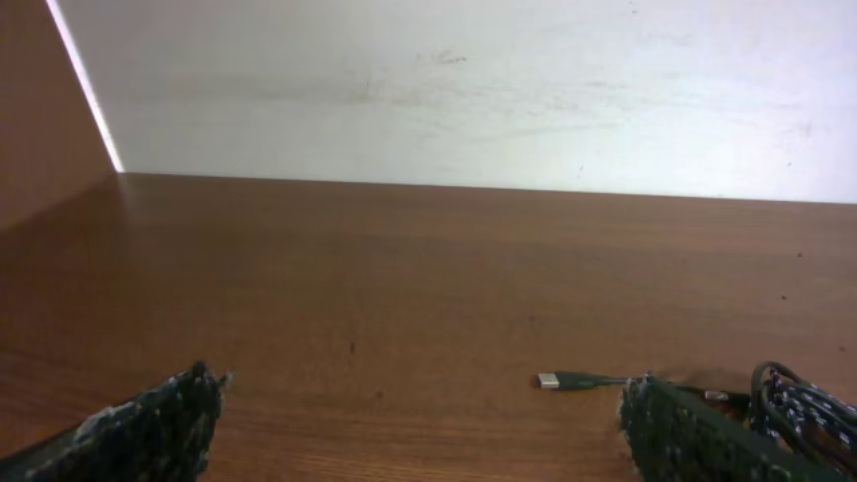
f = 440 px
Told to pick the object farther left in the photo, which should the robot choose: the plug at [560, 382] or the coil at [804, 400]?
the plug

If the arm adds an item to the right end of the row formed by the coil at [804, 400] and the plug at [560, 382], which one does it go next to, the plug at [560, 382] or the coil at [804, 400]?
the coil

